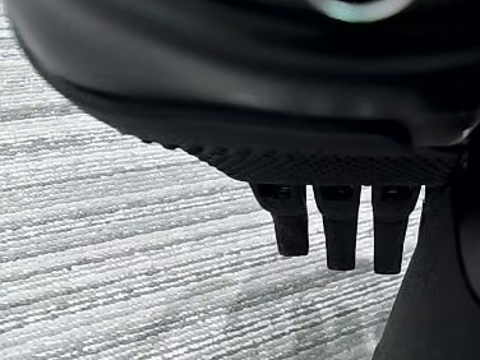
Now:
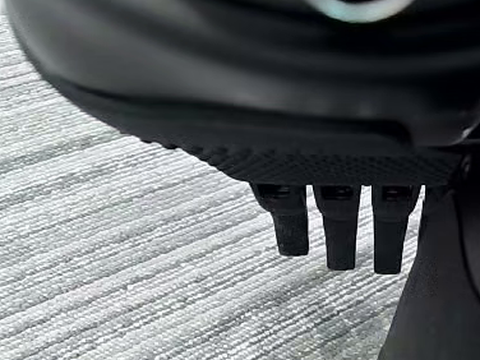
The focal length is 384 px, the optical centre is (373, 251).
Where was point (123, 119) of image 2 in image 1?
on the gripper
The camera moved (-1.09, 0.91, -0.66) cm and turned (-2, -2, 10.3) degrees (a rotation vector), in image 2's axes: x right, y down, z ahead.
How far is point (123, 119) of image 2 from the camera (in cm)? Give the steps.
Same point in image 1: it moves with the camera, so can't triangulate
Estimated depth: about 6.0 cm
